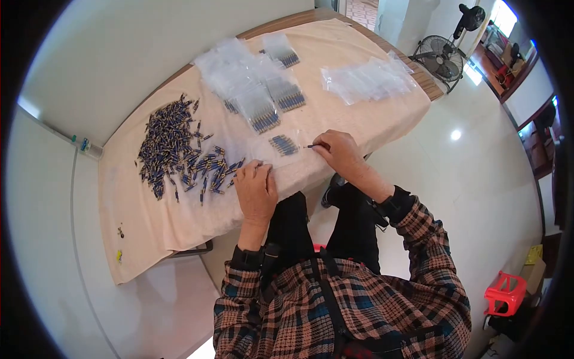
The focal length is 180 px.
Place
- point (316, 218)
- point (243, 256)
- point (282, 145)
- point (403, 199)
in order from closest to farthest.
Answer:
point (403, 199) < point (243, 256) < point (282, 145) < point (316, 218)

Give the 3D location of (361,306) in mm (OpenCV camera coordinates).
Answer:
(111, 184, 212)

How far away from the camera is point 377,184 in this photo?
31.1 centimetres

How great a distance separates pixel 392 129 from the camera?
40.3cm

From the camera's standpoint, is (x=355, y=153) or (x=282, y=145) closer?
(x=355, y=153)

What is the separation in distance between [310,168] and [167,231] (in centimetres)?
39.4

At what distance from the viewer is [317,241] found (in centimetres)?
105.7

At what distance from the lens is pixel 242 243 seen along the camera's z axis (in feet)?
1.174

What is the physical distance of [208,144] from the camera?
444 millimetres

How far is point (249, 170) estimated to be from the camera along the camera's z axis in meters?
0.369

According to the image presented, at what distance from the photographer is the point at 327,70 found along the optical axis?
1.398 feet

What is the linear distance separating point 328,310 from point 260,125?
1.324ft

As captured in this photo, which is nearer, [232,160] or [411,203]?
[411,203]

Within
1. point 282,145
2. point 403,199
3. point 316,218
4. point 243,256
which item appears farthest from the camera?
point 316,218

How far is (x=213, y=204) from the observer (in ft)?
1.327

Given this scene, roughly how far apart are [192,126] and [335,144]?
407 millimetres

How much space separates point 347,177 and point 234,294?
12.84 inches

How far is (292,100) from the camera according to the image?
43.4 centimetres

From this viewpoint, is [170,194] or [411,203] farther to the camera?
[170,194]

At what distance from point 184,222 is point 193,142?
218 millimetres

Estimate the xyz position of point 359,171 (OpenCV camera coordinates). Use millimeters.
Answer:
(132, -21, 317)

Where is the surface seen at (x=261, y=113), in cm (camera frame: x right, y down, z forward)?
(-6.2, -17.2, 42.9)

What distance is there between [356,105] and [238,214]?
38.2cm
